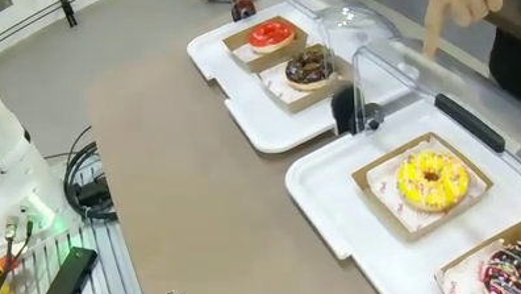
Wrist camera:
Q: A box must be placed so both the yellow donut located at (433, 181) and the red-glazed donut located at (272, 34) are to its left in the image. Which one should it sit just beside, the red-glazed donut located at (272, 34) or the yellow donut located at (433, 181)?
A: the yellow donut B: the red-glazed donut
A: A
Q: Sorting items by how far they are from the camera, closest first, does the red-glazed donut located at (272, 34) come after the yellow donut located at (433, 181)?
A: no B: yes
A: B
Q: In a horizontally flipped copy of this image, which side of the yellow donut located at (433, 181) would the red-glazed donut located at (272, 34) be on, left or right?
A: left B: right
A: B
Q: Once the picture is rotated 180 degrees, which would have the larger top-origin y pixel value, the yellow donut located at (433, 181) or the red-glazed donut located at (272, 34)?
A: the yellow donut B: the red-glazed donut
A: B
